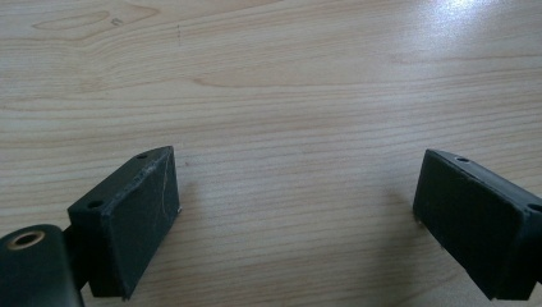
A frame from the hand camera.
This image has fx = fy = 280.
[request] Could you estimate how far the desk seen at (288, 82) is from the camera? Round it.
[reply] 12 centimeters.
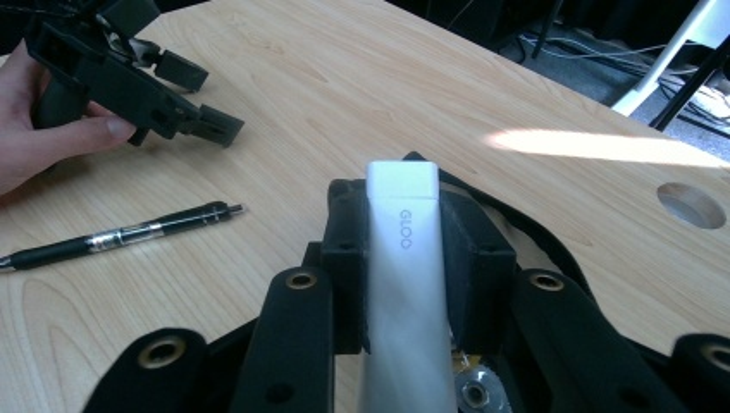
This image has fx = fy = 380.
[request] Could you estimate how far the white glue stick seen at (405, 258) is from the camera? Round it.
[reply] 9 centimeters.
